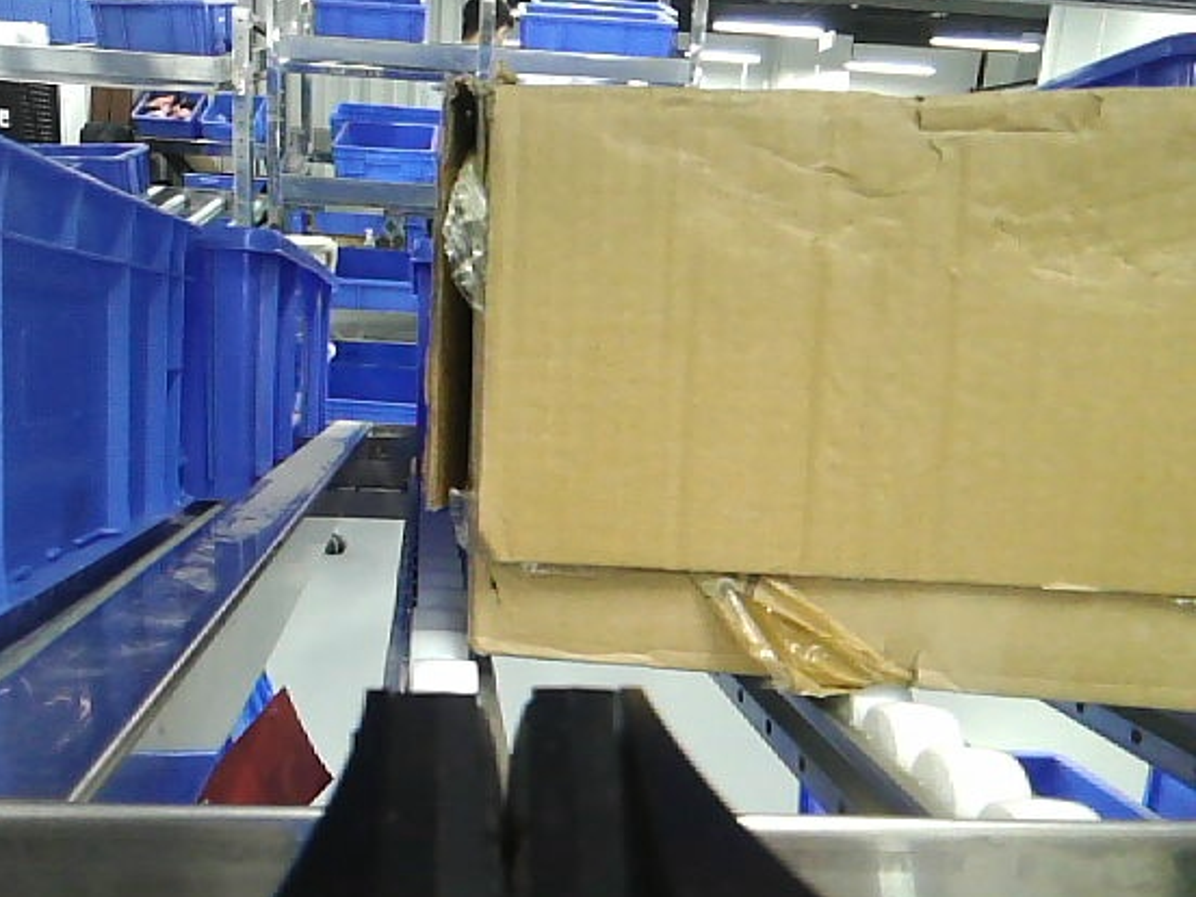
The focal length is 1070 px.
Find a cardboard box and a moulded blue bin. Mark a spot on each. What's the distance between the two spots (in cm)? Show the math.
Cardboard box: pixel (856, 347), depth: about 33.6 cm
Moulded blue bin: pixel (1164, 61), depth: about 37.9 cm
Offset across the image: about 16.2 cm
Depth offset = 37.9 - 33.6 = 4.3 cm
Total distance = sqrt(offset across the image^2 + depth offset^2) = sqrt(16.2^2 + 4.3^2) = 16.8 cm
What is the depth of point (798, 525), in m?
0.34
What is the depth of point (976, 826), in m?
0.19
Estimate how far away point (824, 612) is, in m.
0.35
